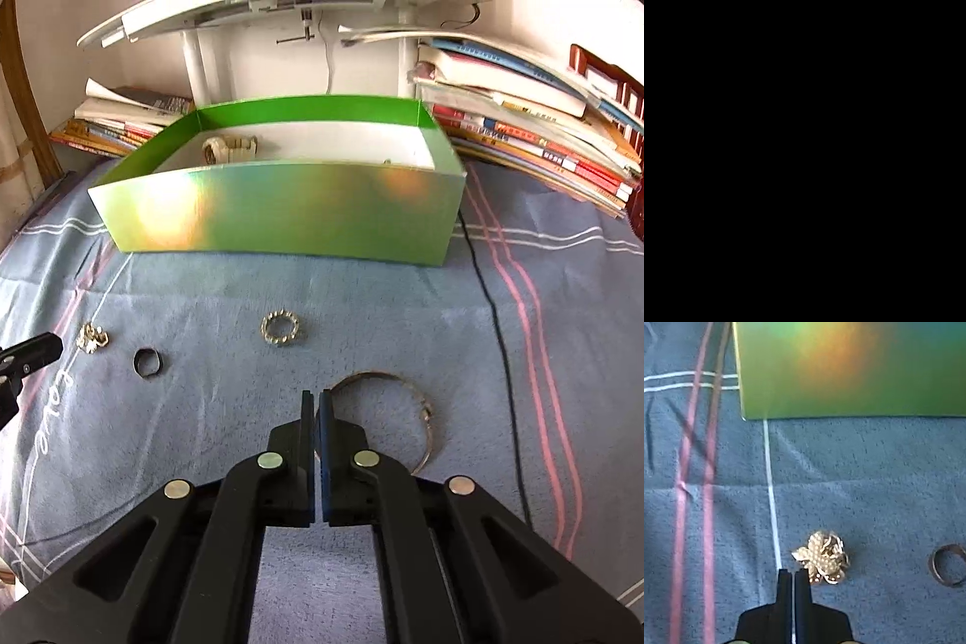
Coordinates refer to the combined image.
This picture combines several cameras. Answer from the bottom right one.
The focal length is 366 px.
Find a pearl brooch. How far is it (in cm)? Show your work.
Pixel: (821, 558)
Opposite edges: (809, 536), (840, 581)
Apparent size = √((840 − 809)² + (581 − 536)²) = 55 px
Real size ≈ 2.3 cm
Distance from the camera = focal length × real size ÷ apparent size = 366 × 2.3 ÷ 55 = 15.3 cm
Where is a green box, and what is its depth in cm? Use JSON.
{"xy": [908, 371], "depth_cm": 18.4}
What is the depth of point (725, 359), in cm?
25.1
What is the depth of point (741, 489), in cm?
18.1
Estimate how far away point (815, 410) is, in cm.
20.6
